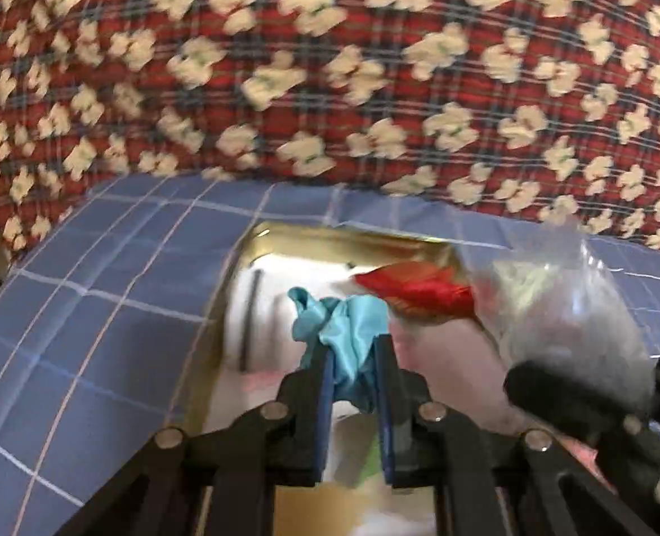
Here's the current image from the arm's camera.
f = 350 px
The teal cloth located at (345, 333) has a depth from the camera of 11.5 cm.
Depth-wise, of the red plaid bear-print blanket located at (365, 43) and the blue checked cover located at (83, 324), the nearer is the blue checked cover.
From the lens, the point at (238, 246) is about 36.4 cm away.
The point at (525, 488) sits 5.4 cm from the camera.
